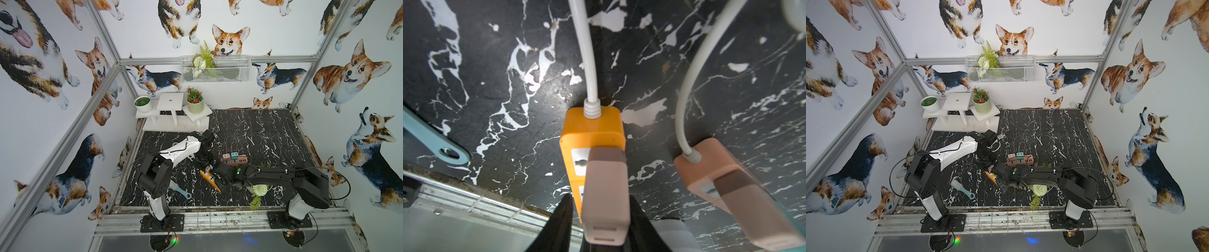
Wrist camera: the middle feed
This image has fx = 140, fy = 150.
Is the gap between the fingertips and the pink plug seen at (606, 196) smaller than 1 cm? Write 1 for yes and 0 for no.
0
